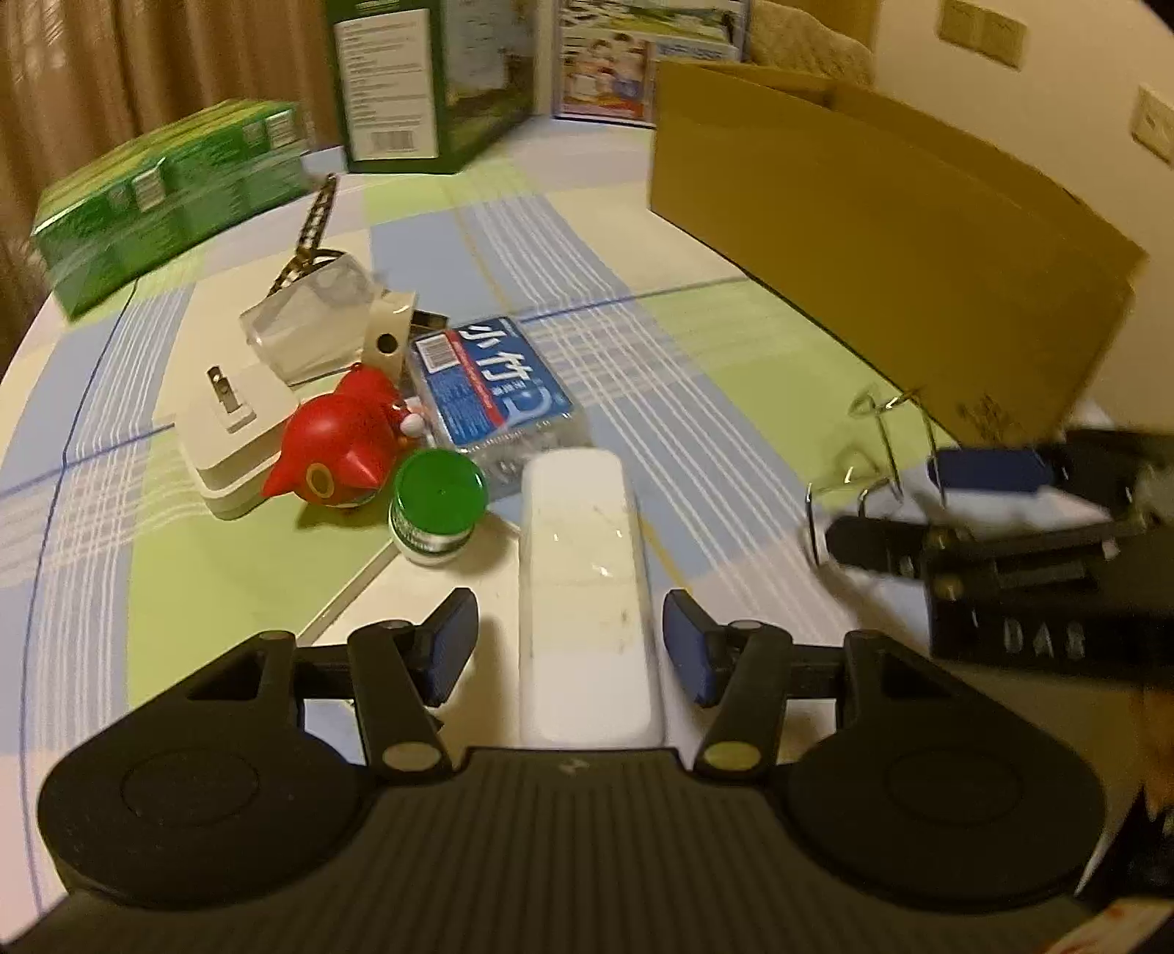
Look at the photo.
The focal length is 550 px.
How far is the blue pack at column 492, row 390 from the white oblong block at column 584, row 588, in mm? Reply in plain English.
Going straight from the blue pack at column 492, row 390 to the white oblong block at column 584, row 588 covers 95 mm.
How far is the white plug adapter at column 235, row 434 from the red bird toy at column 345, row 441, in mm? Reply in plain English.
Going straight from the white plug adapter at column 235, row 434 to the red bird toy at column 345, row 441 covers 63 mm.
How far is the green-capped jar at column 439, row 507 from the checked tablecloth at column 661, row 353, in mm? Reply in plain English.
Going straight from the green-capped jar at column 439, row 507 to the checked tablecloth at column 661, row 353 covers 160 mm.
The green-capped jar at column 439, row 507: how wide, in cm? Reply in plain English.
To grasp the green-capped jar at column 439, row 507, the gripper must open about 3.0 cm.
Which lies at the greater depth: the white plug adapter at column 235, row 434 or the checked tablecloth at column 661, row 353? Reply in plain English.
In terms of distance to the camera, between the white plug adapter at column 235, row 434 and the checked tablecloth at column 661, row 353 the larger belongs to the checked tablecloth.
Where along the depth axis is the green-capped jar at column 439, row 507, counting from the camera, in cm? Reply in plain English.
The depth of the green-capped jar at column 439, row 507 is 17.1 cm.
